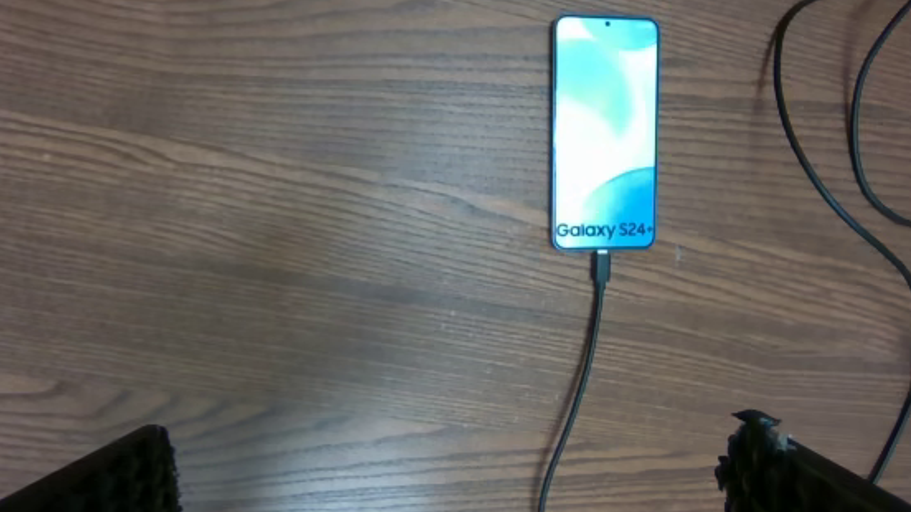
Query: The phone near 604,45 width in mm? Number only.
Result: 74
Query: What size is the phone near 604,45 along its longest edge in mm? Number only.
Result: 157
